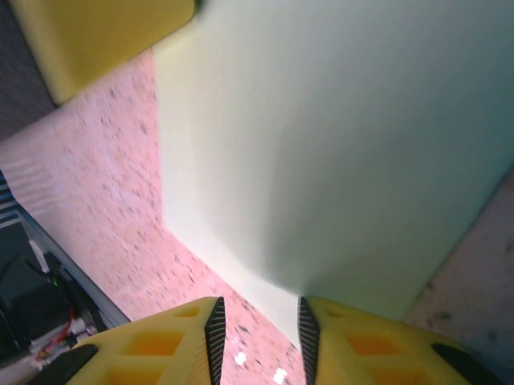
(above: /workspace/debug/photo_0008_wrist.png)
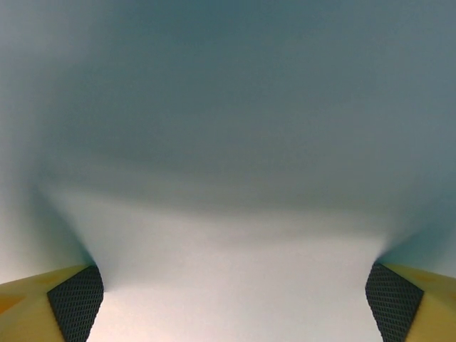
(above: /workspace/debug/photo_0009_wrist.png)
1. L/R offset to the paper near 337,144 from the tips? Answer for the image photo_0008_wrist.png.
right by 0.6 inches
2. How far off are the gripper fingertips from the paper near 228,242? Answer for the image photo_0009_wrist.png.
0.6 inches
